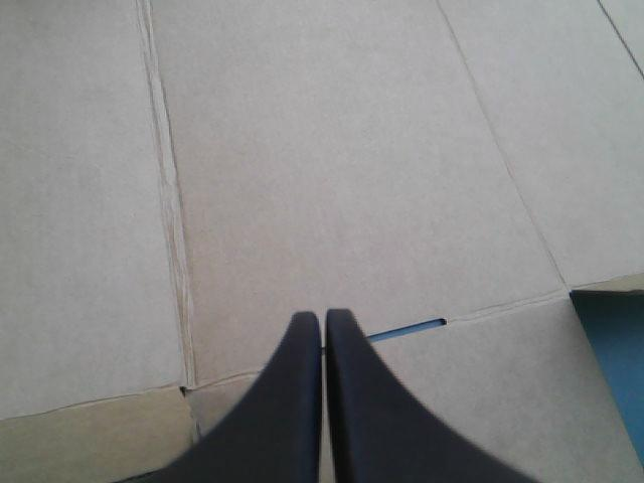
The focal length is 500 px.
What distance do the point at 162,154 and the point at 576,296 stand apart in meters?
0.209

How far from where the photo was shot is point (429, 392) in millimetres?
211

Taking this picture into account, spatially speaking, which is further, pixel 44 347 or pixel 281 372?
pixel 44 347

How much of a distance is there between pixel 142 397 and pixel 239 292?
0.058m

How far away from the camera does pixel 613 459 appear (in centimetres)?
20.3

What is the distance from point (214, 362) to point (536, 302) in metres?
0.146

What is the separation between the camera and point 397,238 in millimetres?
237

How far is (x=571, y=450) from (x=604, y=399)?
0.087 ft

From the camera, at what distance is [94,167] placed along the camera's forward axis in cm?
24.6

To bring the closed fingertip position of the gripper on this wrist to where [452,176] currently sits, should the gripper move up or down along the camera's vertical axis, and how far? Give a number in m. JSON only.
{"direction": "up", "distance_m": 0.052}

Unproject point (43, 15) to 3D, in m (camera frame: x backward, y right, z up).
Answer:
(-0.282, -0.154, 0.113)

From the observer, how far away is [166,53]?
0.275 m

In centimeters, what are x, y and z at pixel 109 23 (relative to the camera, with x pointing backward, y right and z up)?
(-28.1, -11.7, 10.8)

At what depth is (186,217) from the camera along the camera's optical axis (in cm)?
23.9

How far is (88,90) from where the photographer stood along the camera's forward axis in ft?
0.863

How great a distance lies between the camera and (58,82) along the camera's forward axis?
26.4 cm

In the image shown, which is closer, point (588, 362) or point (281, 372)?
point (281, 372)

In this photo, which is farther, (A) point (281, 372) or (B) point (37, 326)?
(B) point (37, 326)

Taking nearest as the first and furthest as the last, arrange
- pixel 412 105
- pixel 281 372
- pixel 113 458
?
pixel 281 372 → pixel 113 458 → pixel 412 105

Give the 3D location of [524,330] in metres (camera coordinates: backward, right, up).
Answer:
(-0.222, 0.091, -0.050)

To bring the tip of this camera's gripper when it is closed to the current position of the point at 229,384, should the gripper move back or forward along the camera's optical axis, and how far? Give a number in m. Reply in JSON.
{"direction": "forward", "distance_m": 0.090}

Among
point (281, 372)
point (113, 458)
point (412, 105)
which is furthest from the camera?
point (412, 105)

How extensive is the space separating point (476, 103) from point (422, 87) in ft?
0.099

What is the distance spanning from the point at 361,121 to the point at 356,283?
8.8 centimetres

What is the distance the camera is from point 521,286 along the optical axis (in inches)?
9.05

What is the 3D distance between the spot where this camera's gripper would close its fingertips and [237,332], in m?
0.107

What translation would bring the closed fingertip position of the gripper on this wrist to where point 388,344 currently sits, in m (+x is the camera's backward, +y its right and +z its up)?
(-0.098, 0.029, -0.024)
